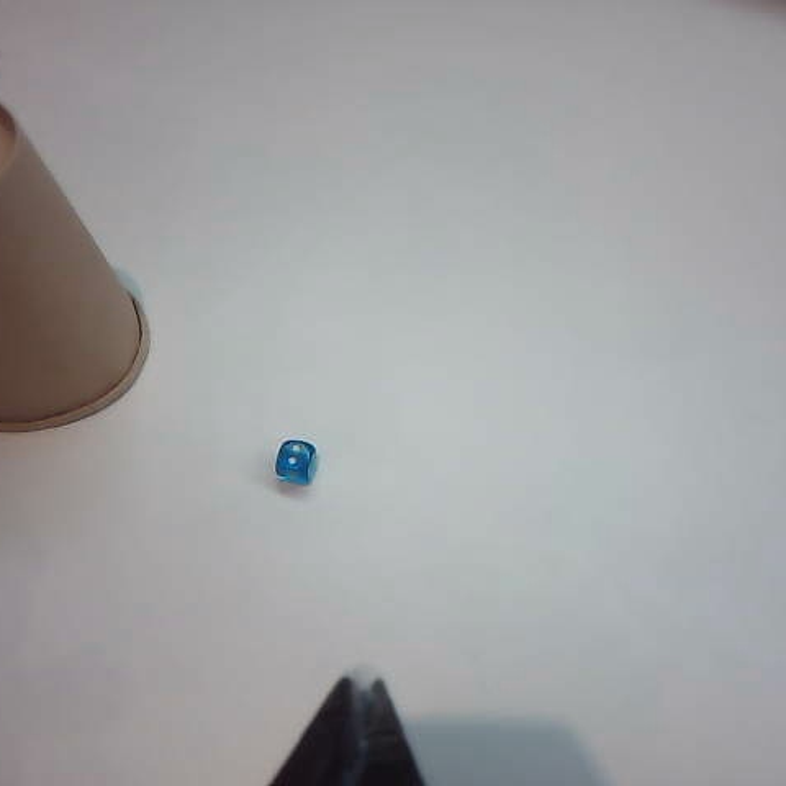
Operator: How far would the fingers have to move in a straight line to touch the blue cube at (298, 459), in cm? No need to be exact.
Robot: approx. 16 cm
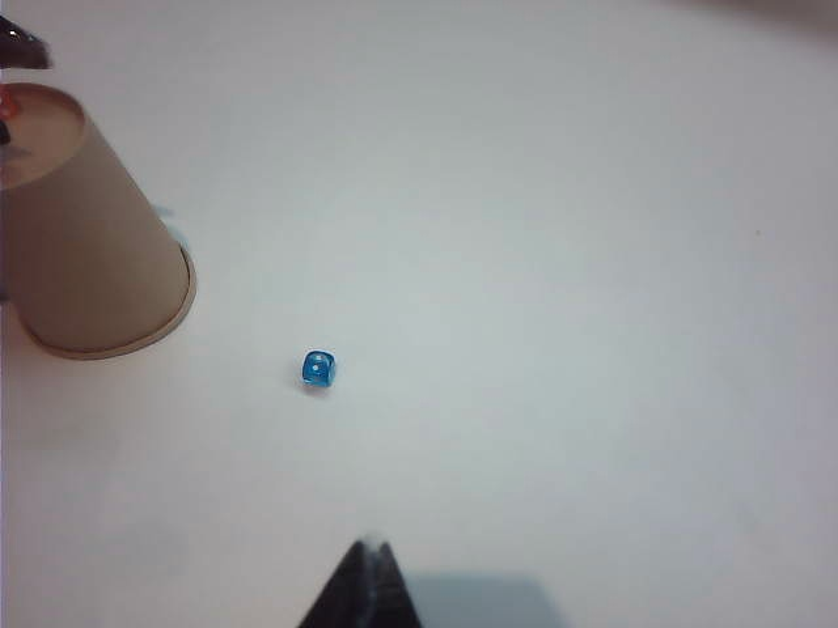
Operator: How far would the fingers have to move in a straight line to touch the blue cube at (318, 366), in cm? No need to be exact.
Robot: approx. 16 cm
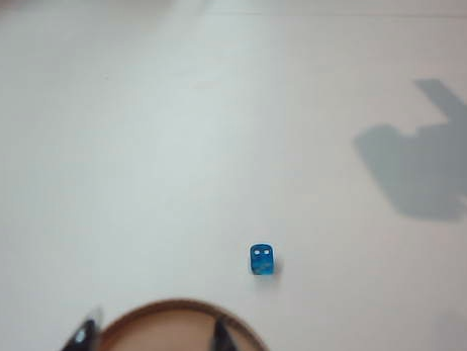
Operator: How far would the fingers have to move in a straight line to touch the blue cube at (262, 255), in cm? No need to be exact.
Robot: approx. 15 cm
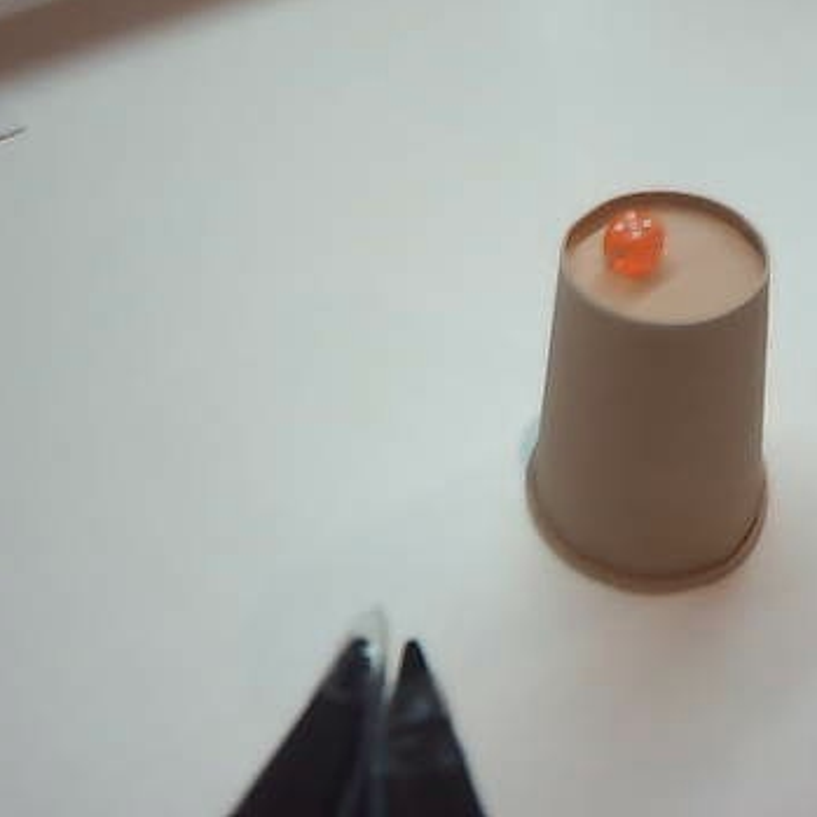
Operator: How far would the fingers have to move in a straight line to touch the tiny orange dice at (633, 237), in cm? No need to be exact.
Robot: approx. 18 cm
